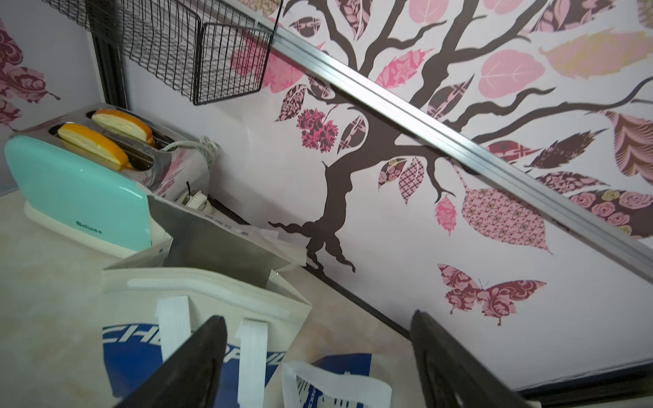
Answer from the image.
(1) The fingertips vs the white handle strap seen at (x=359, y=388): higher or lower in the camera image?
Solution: higher
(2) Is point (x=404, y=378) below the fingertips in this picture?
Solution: yes
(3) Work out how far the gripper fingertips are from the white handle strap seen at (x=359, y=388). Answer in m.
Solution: roughly 0.218 m
